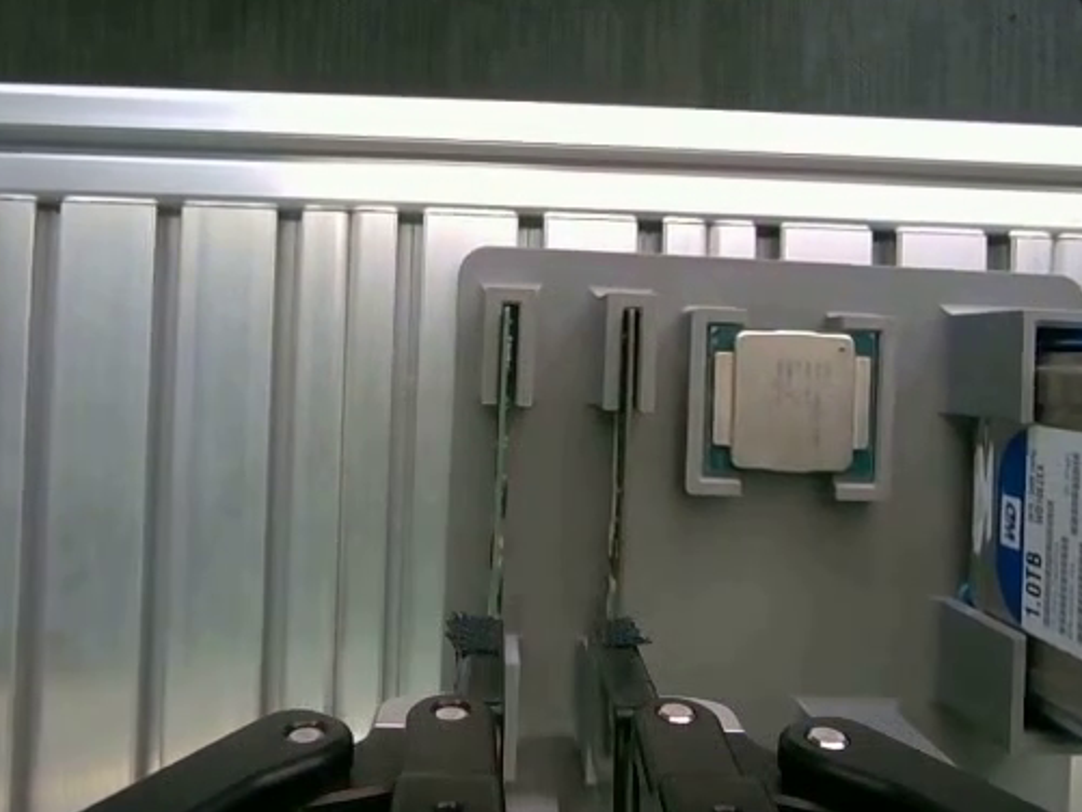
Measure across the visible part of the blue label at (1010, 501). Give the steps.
True size ≈ 5.0 cm
Edge pixels: (1005, 603), (1014, 436)
Apparent size = √((1014 - 1005)² + (603 - 436)²) = 167 px
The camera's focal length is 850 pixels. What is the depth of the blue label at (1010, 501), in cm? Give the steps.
Depth = focal length · true size / apparent size = 850 · 5.0 / 167 = 25.4 cm
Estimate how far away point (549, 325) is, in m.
0.28
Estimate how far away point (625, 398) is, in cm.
25.2
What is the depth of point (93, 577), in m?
0.28
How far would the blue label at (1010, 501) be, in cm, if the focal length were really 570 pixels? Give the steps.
Depth = focal length · true size / apparent size = 570 · 5.0 / 167 = 17.1 cm
